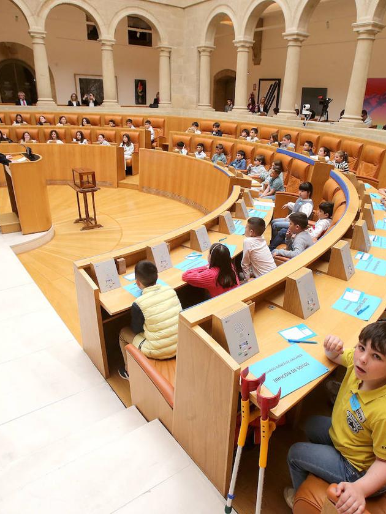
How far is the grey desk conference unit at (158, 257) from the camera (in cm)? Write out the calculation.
Edges: (155, 244), (164, 270)
True size ≈ 22.3 cm
Size in the image = sqrt((164 - 155)^2 + (270 - 244)^2) = 28 px
Focal length ≈ 350 px
Depth = focal length * true size / size in the image = 350 * 22.3 / 28 = 278.8 cm
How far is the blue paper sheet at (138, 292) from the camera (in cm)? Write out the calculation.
Edges: (123, 288), (167, 284)
True size ≈ 31.5 cm
Size in the image = sqrt((167 - 123)^2 + (288 - 284)^2) = 44 px
Depth = focal length * true size / size in the image = 350 * 31.5 / 44 = 250.6 cm
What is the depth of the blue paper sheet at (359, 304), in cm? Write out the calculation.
Edges: (339, 297), (375, 312)
True size ≈ 24.6 cm
Size in the image = sqrt((375 - 339)^2 + (312 - 297)^2) = 39 px
Depth = focal length * true size / size in the image = 350 * 24.6 / 39 = 220.8 cm
